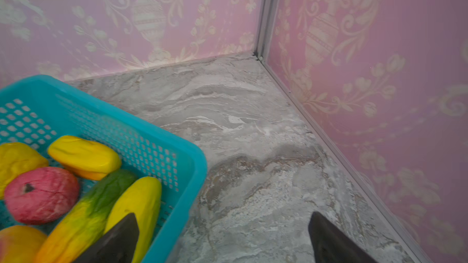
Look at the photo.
the yellow fruit seen at column 87, row 157 lateral offset from jaws:
210 mm left
the red fruit seen at column 40, row 195 side relative to gripper (left/right):
left
the orange-green fruit seen at column 25, row 241 left-right offset:
223 mm left
